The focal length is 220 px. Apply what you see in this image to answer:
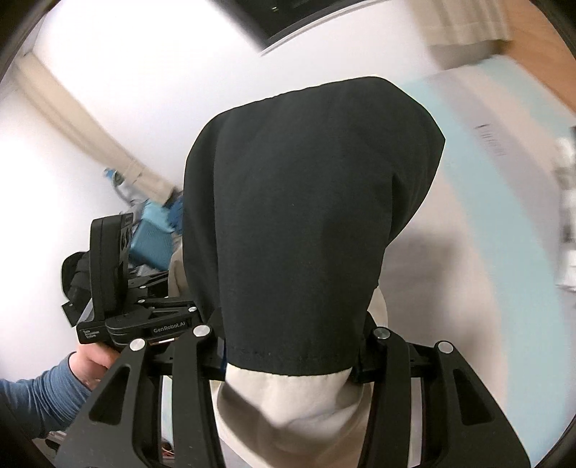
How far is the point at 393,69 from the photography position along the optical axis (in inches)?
27.49

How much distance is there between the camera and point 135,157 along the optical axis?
3.559 ft

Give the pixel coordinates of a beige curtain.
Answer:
(464, 25)

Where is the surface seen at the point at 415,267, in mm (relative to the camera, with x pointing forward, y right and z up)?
(358, 220, -60)

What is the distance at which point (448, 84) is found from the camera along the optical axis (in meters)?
0.51

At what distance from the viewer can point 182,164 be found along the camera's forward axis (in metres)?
1.17

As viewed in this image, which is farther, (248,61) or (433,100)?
(248,61)

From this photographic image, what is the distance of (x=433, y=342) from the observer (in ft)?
0.89

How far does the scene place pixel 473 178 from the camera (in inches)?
14.14

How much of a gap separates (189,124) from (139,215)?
679 millimetres

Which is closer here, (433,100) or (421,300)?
(421,300)

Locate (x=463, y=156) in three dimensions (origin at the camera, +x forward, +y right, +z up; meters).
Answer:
(0.396, 0.409, 0.189)

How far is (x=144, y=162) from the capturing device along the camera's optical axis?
3.691 ft

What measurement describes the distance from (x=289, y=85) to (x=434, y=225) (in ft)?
2.73

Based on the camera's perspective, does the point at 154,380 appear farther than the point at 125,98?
No

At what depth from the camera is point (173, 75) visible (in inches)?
28.72

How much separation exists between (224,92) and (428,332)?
44.20 inches

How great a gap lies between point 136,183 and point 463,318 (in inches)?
64.43
